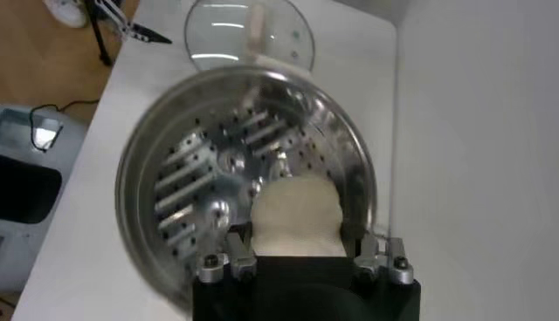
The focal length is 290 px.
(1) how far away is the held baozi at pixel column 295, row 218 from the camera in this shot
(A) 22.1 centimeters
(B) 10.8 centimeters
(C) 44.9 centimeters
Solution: (A) 22.1 centimeters
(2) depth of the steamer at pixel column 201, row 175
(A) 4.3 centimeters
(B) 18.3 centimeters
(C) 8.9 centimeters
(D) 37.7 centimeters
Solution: (D) 37.7 centimeters
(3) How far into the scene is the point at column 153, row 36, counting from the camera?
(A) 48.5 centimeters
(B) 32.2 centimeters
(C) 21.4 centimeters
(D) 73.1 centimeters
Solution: (A) 48.5 centimeters
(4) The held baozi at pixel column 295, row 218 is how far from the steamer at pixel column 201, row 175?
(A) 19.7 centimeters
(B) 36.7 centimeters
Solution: (A) 19.7 centimeters
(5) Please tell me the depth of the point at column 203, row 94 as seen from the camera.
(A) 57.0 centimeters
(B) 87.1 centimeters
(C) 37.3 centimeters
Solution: (C) 37.3 centimeters
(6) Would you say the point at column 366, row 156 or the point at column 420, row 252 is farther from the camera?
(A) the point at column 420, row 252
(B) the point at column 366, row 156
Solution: (A) the point at column 420, row 252
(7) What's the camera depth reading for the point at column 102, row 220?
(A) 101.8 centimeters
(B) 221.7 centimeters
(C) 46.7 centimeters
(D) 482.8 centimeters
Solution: (C) 46.7 centimeters
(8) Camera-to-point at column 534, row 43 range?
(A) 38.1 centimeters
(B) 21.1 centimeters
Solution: (A) 38.1 centimeters
